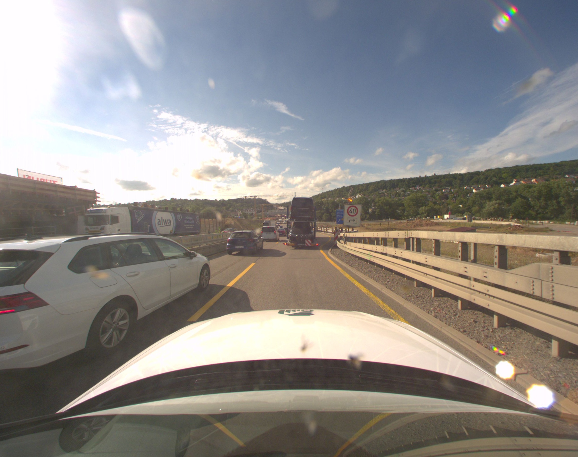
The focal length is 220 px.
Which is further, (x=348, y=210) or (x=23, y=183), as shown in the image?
(x=23, y=183)

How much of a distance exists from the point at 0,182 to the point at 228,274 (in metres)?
23.4

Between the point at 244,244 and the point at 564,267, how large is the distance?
38.3 ft

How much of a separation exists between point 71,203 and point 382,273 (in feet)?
105

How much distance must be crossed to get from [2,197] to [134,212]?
8.98 metres

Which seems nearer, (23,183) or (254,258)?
(254,258)

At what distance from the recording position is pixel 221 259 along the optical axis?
1117 cm

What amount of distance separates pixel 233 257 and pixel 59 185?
22.8 metres

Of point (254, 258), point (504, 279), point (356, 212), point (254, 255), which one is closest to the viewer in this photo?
point (504, 279)

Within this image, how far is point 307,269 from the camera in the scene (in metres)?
8.04

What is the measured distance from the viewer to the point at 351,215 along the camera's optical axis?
1591 cm

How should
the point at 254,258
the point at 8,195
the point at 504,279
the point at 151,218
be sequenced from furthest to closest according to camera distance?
the point at 151,218 > the point at 8,195 > the point at 254,258 > the point at 504,279

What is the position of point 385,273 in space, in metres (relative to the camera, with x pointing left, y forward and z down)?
(-2.86, 6.66, 1.40)

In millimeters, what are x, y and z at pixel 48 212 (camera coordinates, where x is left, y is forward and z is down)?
(25417, 22515, -1470)

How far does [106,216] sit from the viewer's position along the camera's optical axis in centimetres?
2040

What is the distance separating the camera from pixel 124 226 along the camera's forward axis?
2145 centimetres

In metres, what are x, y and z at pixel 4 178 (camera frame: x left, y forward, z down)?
(22.95, 17.21, -3.86)

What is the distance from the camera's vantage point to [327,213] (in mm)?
16309

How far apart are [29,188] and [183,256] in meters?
25.9

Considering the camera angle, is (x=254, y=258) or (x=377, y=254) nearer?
(x=377, y=254)

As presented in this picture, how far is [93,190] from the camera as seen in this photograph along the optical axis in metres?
25.1

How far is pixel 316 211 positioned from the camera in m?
18.9

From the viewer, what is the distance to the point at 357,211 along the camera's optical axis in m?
15.7
